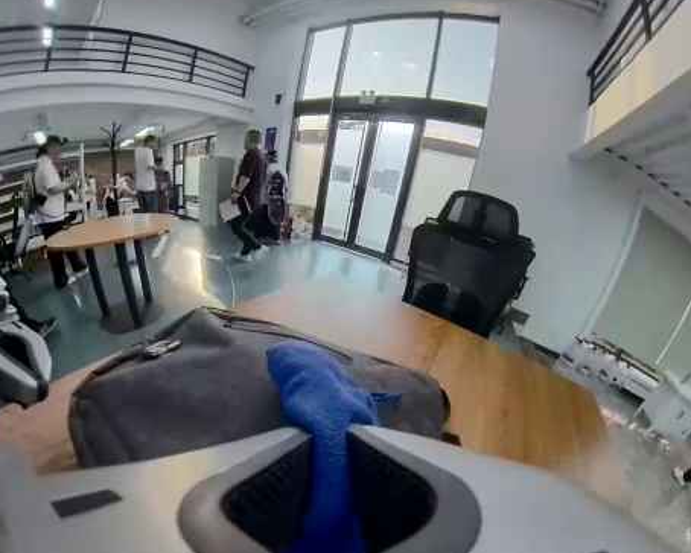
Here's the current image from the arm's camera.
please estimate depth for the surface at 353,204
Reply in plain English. The surface at 353,204 appears at a camera distance of 4.31 m.
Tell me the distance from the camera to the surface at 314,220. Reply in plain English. The distance from the camera to the surface at 314,220 comes out to 4.75 m.
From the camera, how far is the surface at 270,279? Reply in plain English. The camera sees the surface at 270,279 at a depth of 2.69 m.
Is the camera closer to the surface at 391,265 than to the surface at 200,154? yes
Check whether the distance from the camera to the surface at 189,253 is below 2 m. no
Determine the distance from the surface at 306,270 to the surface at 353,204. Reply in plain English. The estimated distance from the surface at 353,204 to the surface at 306,270 is 1.82 m.
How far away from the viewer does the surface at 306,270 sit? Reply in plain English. The distance between the lens and the surface at 306,270 is 3.20 m.
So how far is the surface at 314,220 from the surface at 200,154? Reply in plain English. distance from the surface at 314,220 to the surface at 200,154 is roughly 3.75 m
